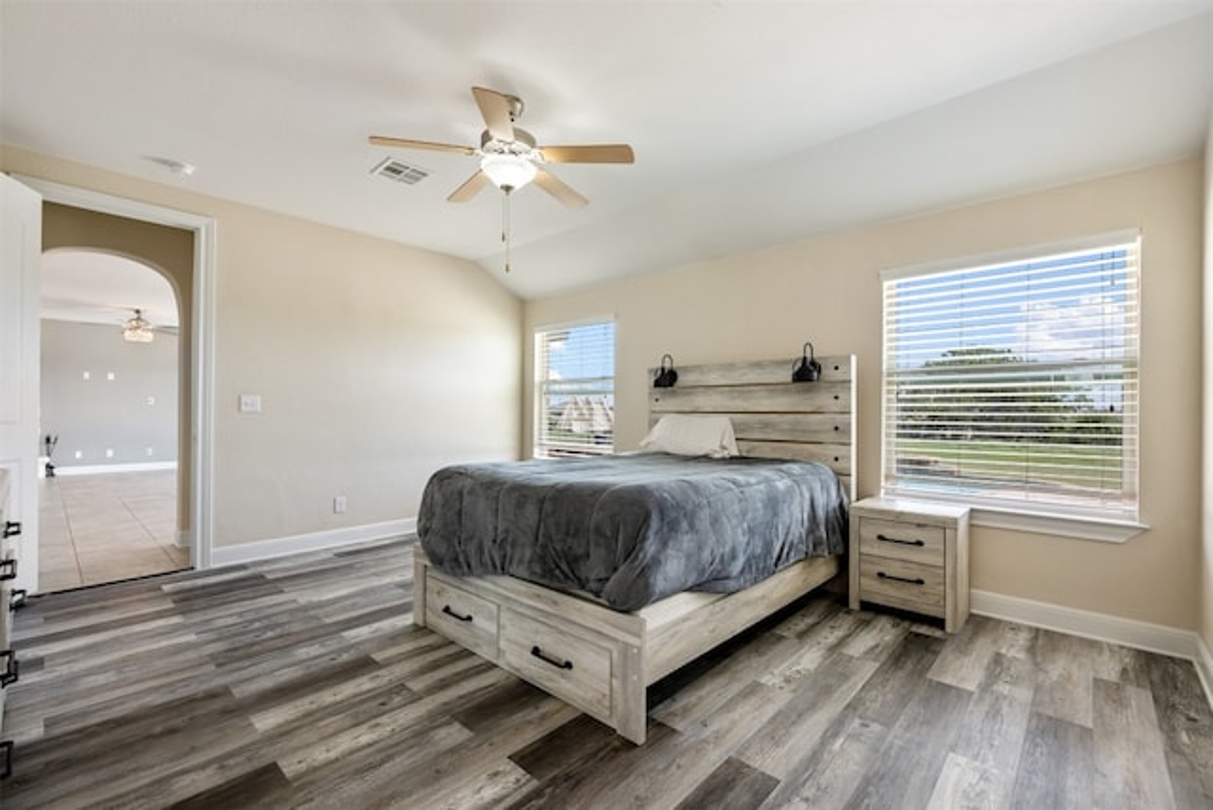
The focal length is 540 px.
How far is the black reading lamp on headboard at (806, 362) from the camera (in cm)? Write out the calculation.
Edge pixels: (807, 341), (807, 382)
Physical size ~ 26.6 cm
Apparent size = 382 - 341 = 41 px
Depth = focal length * physical size / apparent size = 540 * 26.6 / 41 = 350.3 cm
